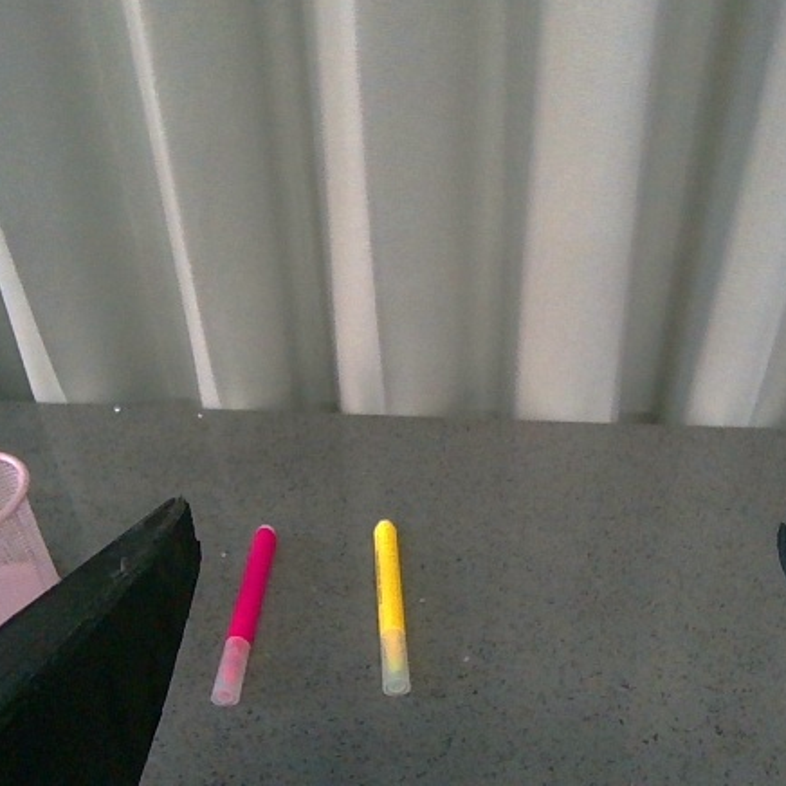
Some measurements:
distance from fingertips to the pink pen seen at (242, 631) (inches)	14.9
